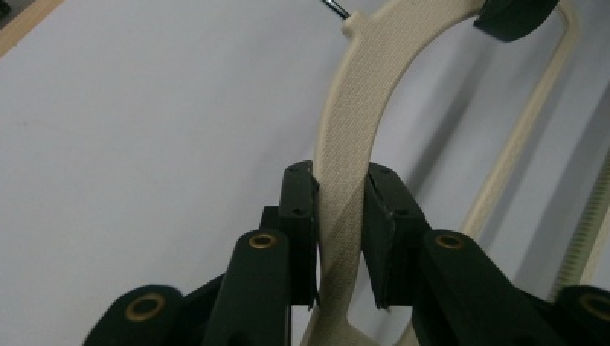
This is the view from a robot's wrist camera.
Input: How distant is the surface at (404,37) from the surface at (253,279)? Roughly is fine.
Output: My estimate is 3 inches.
Input: Can you tell if the surface at (157,78) is more than 22 inches away from the camera?
Output: no
Input: How far is the surface at (253,279) from me, looking through this camera? Roughly is fine.
Output: I'd say 2 inches.
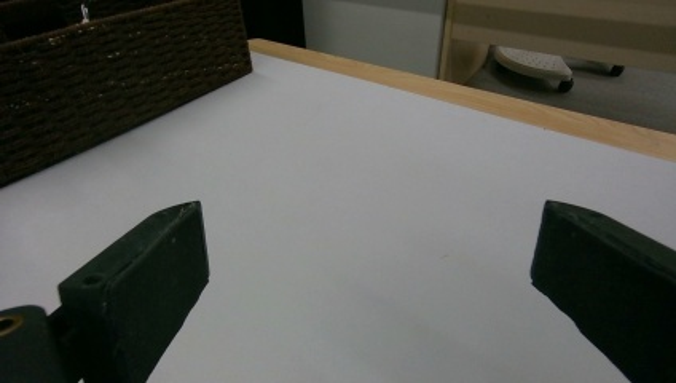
Input: How distant is the surface at (453,98) from the surface at (172,270)? Roughly is fine.
Output: My estimate is 19 inches.
Input: Can you tell if the surface at (434,219) is more than 9.1 inches away from the camera?
Output: yes
Input: How far is the surface at (453,98) from me, looking through this camera? Roughly is fine.
Output: I'd say 19 inches.
